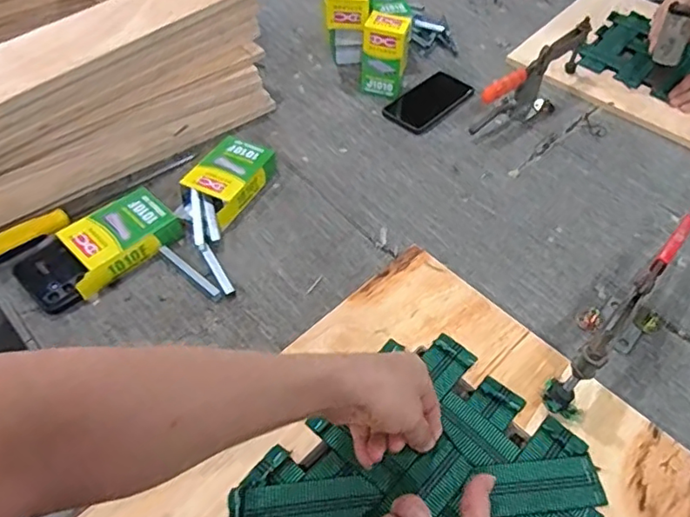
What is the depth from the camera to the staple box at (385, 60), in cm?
90.9
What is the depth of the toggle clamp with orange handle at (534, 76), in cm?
92.0
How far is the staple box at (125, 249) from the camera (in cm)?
67.0
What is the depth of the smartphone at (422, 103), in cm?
93.4
